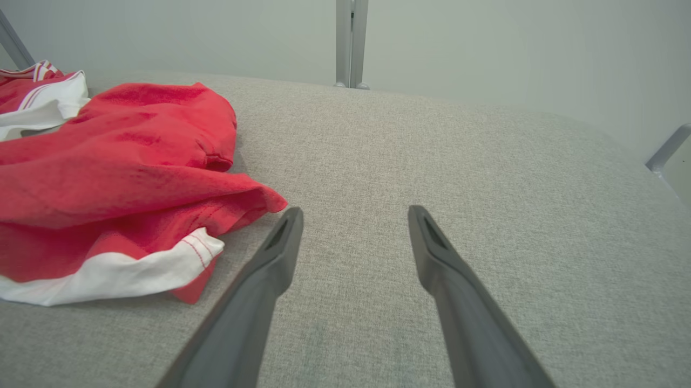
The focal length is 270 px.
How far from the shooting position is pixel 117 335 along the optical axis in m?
0.15

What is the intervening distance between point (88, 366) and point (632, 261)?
0.37 meters

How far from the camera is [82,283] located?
14.8 cm

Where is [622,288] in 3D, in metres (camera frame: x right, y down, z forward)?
(0.196, 0.067, 0.178)

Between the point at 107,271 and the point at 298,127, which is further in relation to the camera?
the point at 298,127

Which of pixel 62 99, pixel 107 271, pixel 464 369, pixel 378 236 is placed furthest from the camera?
pixel 62 99

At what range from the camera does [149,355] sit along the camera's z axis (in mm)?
143

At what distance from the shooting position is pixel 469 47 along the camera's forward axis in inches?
23.32

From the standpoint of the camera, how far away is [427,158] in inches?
10.56

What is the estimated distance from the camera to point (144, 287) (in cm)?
14.8

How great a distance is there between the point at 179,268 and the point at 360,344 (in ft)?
0.37

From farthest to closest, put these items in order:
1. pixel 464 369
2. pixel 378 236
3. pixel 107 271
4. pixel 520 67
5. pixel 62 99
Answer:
pixel 520 67 → pixel 62 99 → pixel 378 236 → pixel 107 271 → pixel 464 369

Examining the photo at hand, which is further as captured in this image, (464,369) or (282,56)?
(282,56)

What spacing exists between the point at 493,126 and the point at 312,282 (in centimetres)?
29.2

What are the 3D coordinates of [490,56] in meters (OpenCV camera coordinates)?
(0.328, -0.308, 0.588)

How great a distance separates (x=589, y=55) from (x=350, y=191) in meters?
0.64

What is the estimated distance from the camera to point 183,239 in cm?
15.6

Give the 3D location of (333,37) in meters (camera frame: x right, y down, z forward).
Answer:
(-0.026, -0.376, 0.638)

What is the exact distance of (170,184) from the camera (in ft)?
0.48

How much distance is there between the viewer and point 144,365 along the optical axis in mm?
139

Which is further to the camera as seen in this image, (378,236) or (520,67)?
(520,67)

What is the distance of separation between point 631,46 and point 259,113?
707 mm

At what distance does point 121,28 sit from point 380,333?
0.92 m
